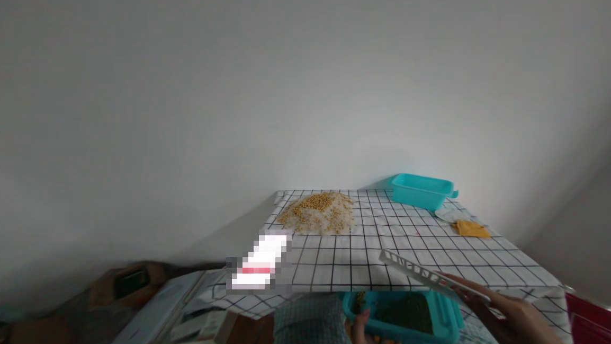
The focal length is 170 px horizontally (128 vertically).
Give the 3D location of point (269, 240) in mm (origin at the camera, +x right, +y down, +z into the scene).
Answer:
(-83, 219, 425)

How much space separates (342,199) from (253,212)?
1.507 feet

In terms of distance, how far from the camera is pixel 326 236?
43.1cm

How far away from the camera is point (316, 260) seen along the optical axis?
1.196ft

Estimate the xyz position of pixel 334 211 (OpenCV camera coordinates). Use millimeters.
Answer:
(87, 159, 501)

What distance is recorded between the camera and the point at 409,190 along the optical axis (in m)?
0.499

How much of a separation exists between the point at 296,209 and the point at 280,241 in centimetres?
13.6

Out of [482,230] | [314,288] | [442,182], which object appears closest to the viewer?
[314,288]

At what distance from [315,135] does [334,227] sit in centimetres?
46.9

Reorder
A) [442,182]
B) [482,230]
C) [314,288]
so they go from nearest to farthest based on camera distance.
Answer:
[314,288]
[482,230]
[442,182]

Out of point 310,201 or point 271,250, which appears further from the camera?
point 310,201

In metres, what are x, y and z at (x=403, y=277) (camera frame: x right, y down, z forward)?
(0.188, 0.275, 0.280)

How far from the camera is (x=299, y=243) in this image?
42.3 centimetres

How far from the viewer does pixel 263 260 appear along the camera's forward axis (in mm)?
409

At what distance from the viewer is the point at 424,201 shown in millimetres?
478

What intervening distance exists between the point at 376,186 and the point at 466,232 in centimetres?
35.5

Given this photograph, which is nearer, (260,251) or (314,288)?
(314,288)

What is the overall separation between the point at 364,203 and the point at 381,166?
21.1cm

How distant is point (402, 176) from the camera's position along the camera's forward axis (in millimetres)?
579

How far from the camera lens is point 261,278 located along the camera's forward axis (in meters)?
0.344

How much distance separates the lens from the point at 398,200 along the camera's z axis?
0.545 m

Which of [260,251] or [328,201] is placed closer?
[260,251]

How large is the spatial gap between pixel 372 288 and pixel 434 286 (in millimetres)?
121
